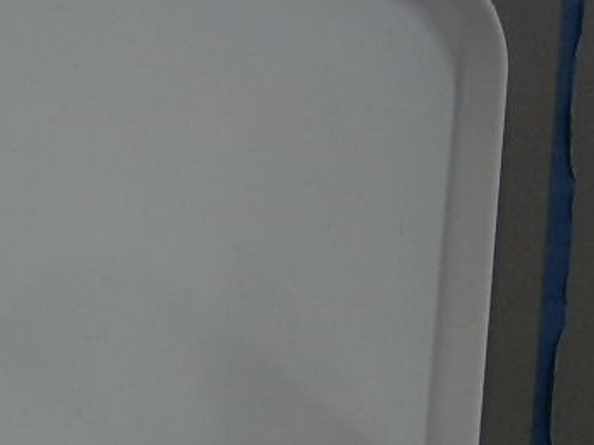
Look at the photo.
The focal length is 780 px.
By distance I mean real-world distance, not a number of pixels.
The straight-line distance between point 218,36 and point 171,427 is 11.4 cm.
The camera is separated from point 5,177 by 20.6 cm.
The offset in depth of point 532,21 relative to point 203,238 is 5.2 cm.
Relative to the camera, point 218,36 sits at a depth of 23.2 cm.
